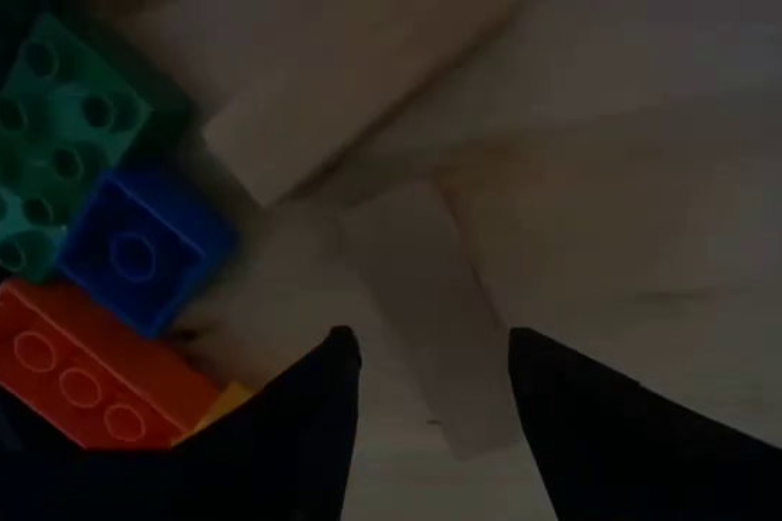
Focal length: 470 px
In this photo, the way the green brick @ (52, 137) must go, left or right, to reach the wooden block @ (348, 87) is right.
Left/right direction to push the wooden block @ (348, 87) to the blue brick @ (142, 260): left.
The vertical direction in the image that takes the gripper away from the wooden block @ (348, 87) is down.
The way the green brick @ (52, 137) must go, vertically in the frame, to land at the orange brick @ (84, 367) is down.
